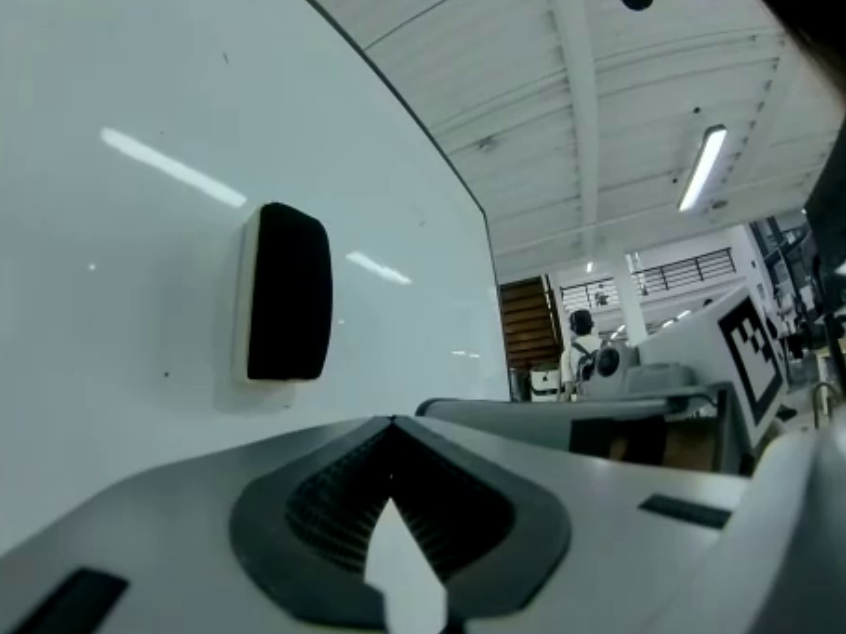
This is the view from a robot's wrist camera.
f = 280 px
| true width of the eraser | 6 cm. |
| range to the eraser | 17 cm. |
